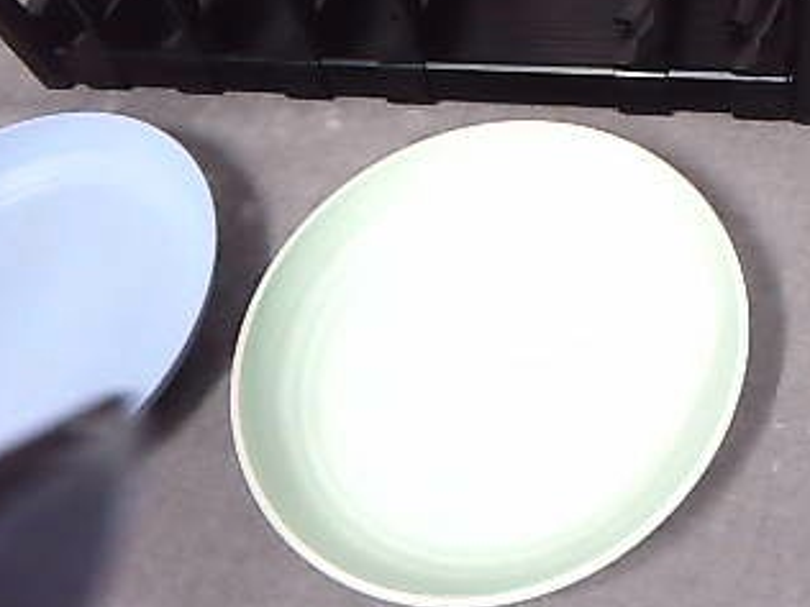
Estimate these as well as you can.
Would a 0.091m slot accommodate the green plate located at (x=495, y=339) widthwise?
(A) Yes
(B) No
(B)
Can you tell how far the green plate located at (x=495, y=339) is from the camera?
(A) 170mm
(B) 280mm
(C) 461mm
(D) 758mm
(C)
